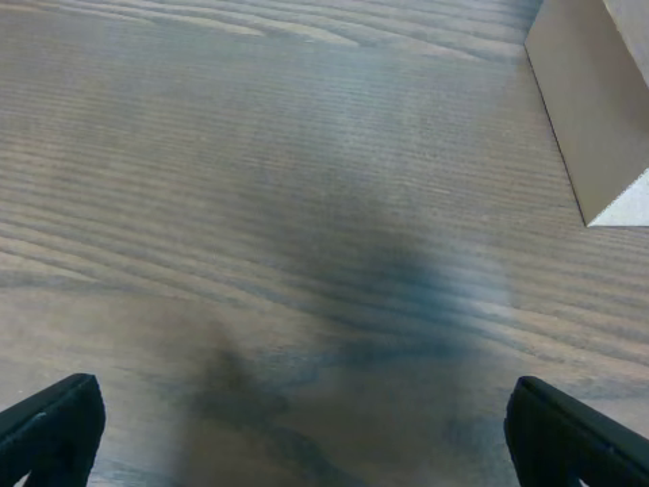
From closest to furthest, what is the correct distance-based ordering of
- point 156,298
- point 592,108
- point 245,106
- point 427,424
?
point 427,424
point 156,298
point 592,108
point 245,106

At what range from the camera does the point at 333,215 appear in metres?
0.21

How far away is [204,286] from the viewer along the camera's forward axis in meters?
0.19

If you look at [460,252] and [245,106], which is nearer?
[460,252]

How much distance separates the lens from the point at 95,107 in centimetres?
24.1

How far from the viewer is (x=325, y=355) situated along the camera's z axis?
0.589 ft

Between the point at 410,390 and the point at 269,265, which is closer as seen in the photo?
the point at 410,390

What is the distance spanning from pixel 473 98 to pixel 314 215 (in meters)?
0.12

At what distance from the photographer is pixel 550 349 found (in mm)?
184

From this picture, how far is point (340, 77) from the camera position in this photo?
0.26 metres

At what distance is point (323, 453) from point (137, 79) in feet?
0.74

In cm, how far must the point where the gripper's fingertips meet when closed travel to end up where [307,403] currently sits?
8.1

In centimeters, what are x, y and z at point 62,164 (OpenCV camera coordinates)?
(-13.7, -4.1, 22.2)

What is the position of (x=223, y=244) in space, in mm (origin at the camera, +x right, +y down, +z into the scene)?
(-47, 0, 203)

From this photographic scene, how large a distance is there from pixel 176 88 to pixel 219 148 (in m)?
0.05

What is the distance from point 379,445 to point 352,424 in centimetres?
1.2

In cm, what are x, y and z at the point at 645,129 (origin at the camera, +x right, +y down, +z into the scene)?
(12.4, -4.4, 17.6)

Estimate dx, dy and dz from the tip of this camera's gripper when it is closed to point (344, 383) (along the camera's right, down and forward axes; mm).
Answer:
(14, 22, 80)

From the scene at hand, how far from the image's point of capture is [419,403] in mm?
172

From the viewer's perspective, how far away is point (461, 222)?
8.35 inches

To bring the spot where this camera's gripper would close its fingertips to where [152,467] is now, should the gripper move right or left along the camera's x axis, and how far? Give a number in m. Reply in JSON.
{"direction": "left", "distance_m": 0.058}

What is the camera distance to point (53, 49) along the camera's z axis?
0.868 ft

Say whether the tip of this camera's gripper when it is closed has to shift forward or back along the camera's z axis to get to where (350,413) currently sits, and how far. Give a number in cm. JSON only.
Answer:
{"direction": "forward", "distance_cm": 7.4}

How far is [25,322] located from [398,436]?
16.2 centimetres

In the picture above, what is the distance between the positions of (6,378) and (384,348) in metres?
0.15

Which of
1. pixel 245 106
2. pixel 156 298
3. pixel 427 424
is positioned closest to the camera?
pixel 427 424
